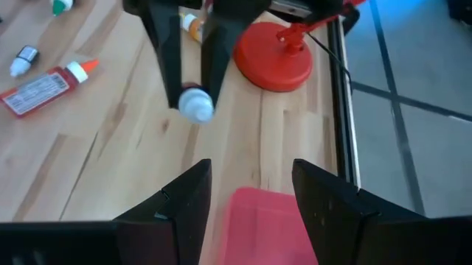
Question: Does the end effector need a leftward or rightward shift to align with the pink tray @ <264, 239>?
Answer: Right, that's it.

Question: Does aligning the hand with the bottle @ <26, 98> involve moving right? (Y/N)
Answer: N

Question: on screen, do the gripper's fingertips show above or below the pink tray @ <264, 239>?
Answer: In the picture, the gripper's fingertips are above the pink tray @ <264, 239>.

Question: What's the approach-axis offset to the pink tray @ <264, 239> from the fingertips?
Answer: 14.8 cm.

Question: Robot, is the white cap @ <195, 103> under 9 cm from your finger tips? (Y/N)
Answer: Y

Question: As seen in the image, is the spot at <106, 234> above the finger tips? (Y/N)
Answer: N.

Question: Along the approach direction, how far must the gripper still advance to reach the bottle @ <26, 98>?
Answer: 18.5 cm along the approach axis.

